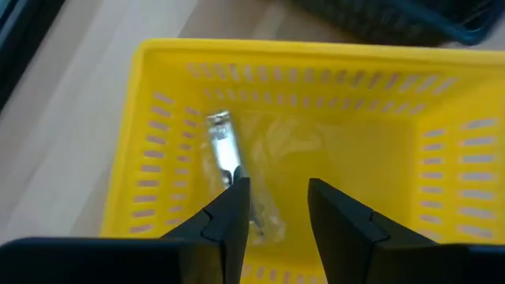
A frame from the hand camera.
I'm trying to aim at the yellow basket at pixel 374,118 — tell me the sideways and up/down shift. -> right 5.6 cm; up 2.1 cm
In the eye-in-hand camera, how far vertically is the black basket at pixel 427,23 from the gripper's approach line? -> up 6.6 cm
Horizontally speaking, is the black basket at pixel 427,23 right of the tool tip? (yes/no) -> yes
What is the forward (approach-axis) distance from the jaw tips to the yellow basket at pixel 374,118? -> 4.1 cm
